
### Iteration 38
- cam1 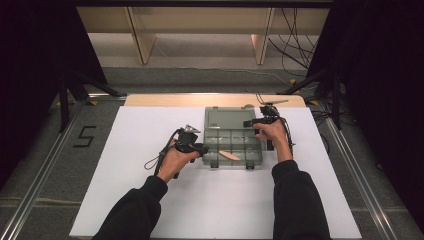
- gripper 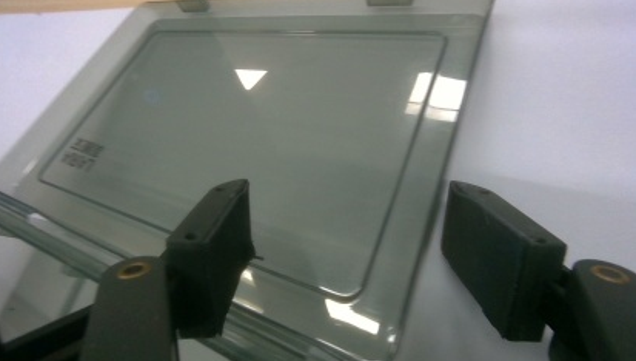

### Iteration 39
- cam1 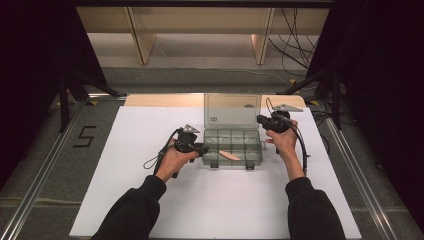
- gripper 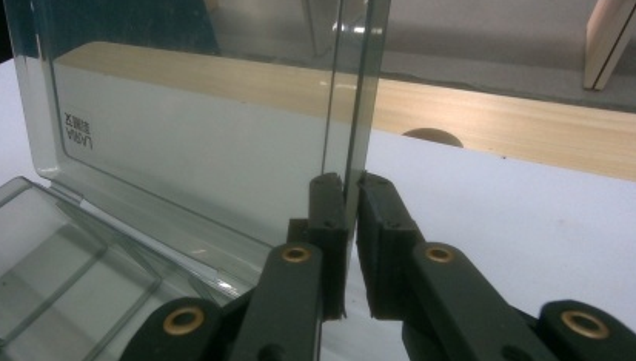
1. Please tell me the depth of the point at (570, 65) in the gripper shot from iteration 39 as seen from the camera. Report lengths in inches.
~51.6 in
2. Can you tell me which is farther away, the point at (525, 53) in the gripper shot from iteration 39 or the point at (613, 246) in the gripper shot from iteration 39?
the point at (525, 53) in the gripper shot from iteration 39
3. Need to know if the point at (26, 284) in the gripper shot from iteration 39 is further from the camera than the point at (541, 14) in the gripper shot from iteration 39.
nope
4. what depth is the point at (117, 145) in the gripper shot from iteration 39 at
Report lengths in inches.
~6.6 in
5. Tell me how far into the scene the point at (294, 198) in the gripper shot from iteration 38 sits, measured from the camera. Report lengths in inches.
~4.7 in
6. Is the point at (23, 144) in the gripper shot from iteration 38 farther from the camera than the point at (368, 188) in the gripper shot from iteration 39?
yep
